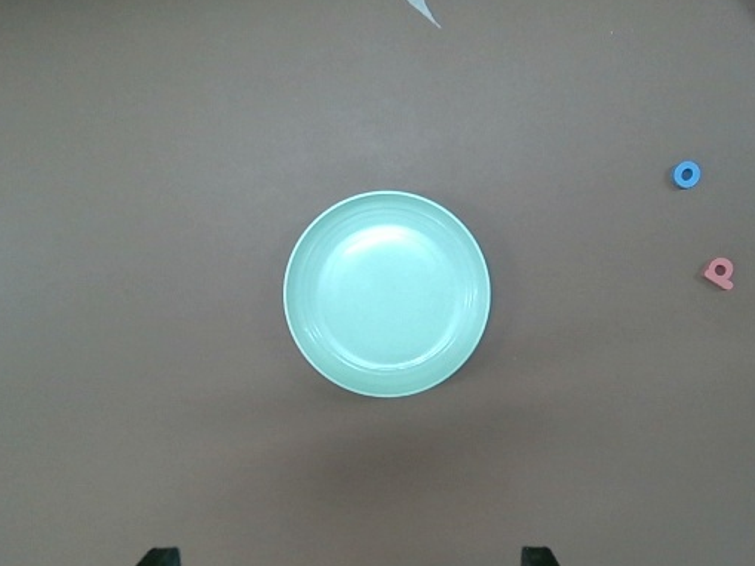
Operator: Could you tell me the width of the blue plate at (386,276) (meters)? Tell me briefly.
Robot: Close to 0.196 metres.
